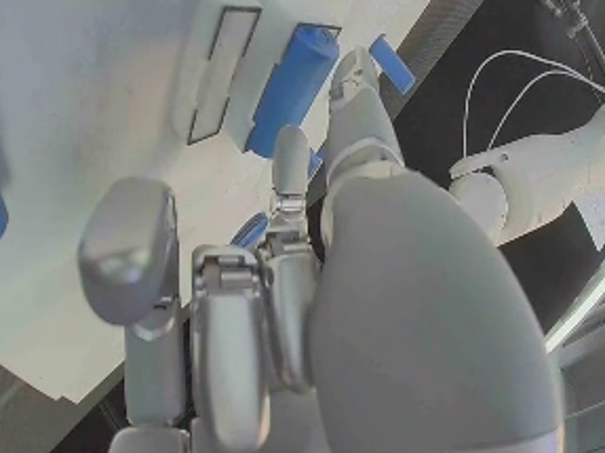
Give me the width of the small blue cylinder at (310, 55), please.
2.0 centimetres
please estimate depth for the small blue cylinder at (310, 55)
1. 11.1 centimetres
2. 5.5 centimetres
1. 11.1 centimetres
